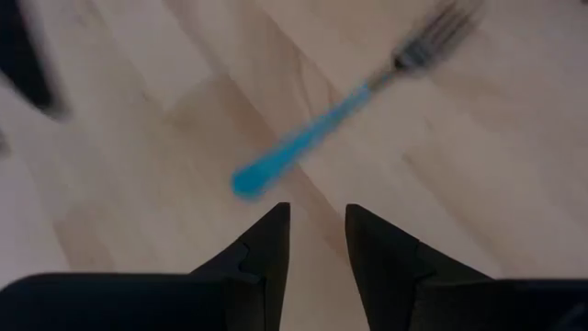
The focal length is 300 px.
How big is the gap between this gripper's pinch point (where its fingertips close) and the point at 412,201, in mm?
70

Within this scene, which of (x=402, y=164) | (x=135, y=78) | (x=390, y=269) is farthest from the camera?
(x=135, y=78)

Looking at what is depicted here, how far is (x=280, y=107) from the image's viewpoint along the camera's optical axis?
178 millimetres

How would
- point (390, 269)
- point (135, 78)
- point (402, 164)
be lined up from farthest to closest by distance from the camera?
point (135, 78)
point (402, 164)
point (390, 269)

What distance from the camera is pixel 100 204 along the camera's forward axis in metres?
0.174

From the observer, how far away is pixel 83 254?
167 mm

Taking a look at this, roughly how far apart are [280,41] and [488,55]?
124 millimetres

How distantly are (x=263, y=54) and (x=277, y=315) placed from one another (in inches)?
6.16

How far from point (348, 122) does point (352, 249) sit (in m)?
0.091

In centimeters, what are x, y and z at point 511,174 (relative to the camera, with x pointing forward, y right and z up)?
(15.5, 11.3, -0.3)

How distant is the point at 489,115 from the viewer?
0.538 feet

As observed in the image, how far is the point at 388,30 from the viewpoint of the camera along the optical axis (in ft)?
0.601

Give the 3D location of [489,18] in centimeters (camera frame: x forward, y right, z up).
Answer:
(17.8, 11.7, 9.1)

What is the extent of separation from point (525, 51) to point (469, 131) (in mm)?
61

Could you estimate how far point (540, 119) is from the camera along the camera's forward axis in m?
0.160

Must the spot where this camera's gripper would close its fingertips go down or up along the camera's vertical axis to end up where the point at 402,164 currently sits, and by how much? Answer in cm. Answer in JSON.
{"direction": "up", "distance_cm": 2.1}

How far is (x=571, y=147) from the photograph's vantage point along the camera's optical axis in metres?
0.155

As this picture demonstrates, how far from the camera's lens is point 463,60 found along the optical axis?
174 millimetres

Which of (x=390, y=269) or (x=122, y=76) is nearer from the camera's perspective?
(x=390, y=269)

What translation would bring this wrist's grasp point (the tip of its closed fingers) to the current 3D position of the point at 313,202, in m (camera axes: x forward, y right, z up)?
(0.052, 0.000, 0.001)

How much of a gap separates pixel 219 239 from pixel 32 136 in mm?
144

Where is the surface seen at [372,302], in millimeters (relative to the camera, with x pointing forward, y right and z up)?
(81, 21, -37)

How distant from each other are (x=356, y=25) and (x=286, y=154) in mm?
95

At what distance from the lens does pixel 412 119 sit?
168 mm

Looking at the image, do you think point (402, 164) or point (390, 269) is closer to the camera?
point (390, 269)

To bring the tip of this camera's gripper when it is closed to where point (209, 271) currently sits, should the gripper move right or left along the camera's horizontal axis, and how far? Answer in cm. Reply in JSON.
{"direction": "left", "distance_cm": 2.8}

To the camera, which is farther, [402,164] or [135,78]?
[135,78]
